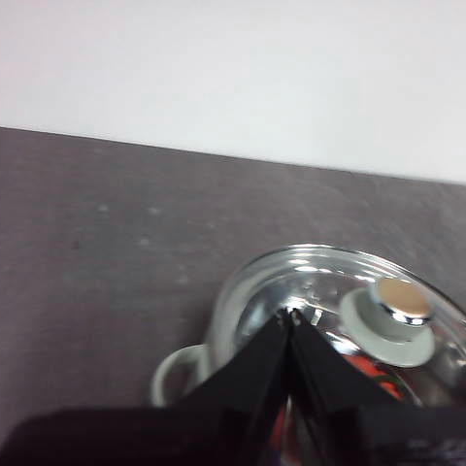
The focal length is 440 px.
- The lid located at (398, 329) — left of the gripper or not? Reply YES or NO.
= NO
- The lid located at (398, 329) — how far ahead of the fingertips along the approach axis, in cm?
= 12.8
